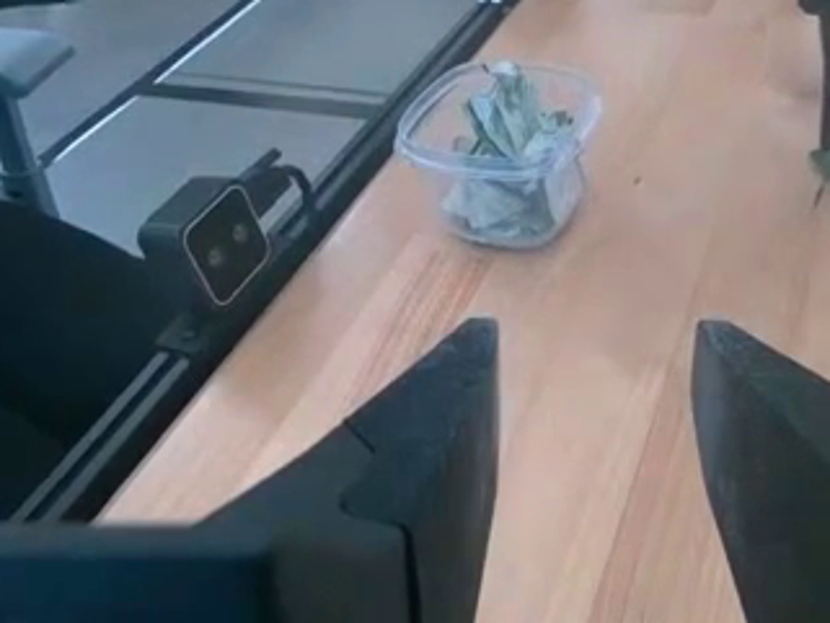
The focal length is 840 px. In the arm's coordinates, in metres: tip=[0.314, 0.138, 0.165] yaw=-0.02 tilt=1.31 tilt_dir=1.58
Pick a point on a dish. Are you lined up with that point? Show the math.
Dish: at (500, 156)
Where the gripper would land if it went straight down: below the image
Error right in the image ~ -0.031 m
Error up in the image ~ 0.252 m
Image right, in the arm's axes = (cos(yaw), sin(yaw)) = (cos(-0.02), sin(-0.02)) = (1.000, -0.020)
Image up, in the arm's axes = (-sin(yaw), cos(yaw)) = (0.020, 1.000)
Move = error right * image right + error up * image up = -0.031 * (1.000, -0.020) + 0.252 * (0.020, 1.000) = (-0.026, 0.253) m
Goal = tip + move = (0.314, 0.138) + (-0.026, 0.253) = (0.288, 0.391) m
Length of the move = sqrt((-0.026)**2 + 0.253**2) = 0.254 m
Lined up (within 0.02 m)? 0.254 >= 0.02, so no
